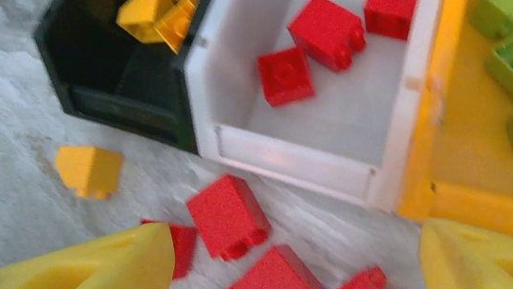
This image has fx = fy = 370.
**How much should the claw move across and up or down to aim at the red lego @ x=325, y=29? A rough figure will do.**
I'd say 2 centimetres to the right and 1 centimetre up.

**Tell me whether the orange-yellow bin @ x=466, y=176 is left or right of the end effector.**
Right, that's it.

**which way to nudge the arm for the black bin @ x=113, y=80, left or right**
Left!

**How far ahead of the fingertips, in the direction they point, is the black bin @ x=113, y=80? A rough figure will do.**
Estimated 20 centimetres.

